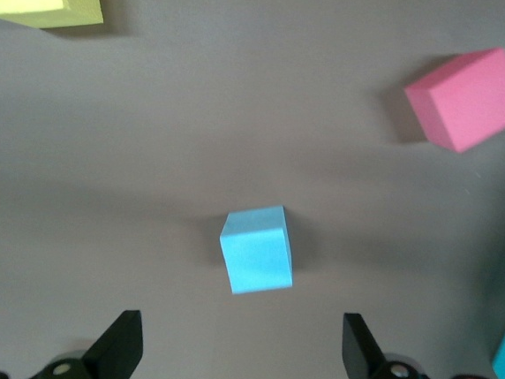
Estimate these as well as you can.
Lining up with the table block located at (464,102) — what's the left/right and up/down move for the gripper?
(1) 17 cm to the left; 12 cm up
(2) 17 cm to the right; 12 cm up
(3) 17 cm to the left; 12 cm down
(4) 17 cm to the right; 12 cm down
2
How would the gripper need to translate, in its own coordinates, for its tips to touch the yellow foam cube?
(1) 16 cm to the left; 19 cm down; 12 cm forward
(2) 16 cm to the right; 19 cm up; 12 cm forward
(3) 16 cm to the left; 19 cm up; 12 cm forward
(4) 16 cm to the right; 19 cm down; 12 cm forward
3
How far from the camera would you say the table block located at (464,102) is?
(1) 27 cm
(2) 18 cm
1
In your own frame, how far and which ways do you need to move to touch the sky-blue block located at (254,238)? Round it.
0 cm to the right; 0 cm up; 14 cm forward
